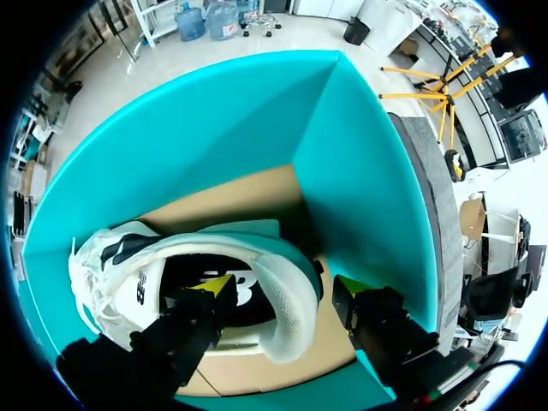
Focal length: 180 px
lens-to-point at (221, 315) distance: 7.7 cm
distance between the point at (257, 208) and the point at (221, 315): 11.3 cm
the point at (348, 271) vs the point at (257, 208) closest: the point at (348, 271)
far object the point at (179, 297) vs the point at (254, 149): the point at (254, 149)
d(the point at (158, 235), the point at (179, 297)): 11.9 cm
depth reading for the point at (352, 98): 6.2 cm
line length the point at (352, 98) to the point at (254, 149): 8.0 cm
